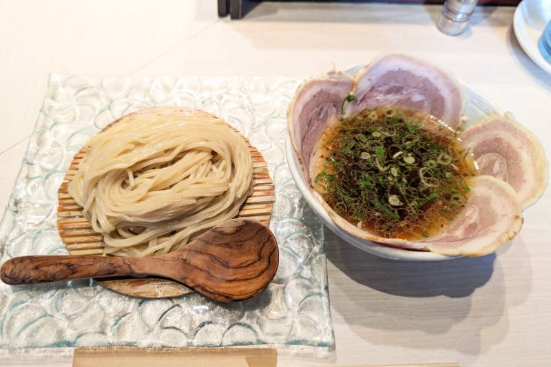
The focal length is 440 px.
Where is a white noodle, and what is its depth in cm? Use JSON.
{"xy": [162, 180], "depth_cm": 35.8}
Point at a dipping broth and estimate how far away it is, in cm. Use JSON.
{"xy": [392, 172], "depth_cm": 36.1}
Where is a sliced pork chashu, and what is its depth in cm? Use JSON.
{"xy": [408, 88], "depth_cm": 38.4}
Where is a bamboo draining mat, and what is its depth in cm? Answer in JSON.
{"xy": [94, 244], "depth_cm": 35.3}
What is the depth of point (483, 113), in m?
0.36
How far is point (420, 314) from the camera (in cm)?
34.7
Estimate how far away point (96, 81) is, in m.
0.46
